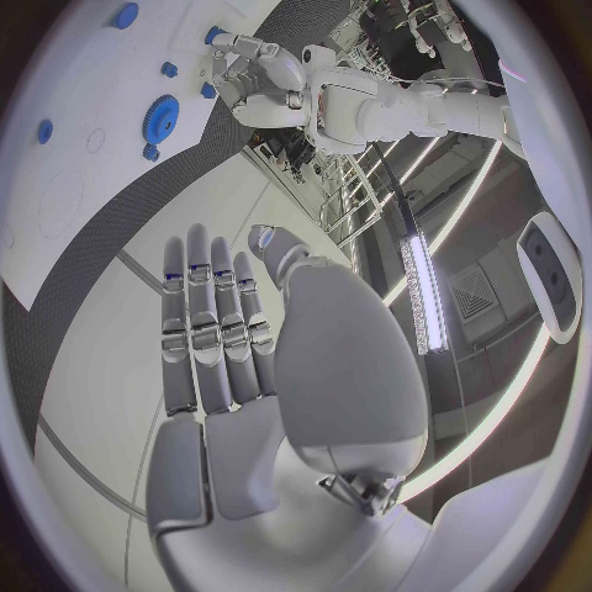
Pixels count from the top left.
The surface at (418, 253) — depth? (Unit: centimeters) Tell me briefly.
The range from the camera to the surface at (418, 253) is 53.8 cm.

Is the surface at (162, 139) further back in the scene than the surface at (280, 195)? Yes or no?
No

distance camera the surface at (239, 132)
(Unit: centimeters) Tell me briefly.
In camera coordinates, the surface at (239, 132) has a depth of 45.2 cm.

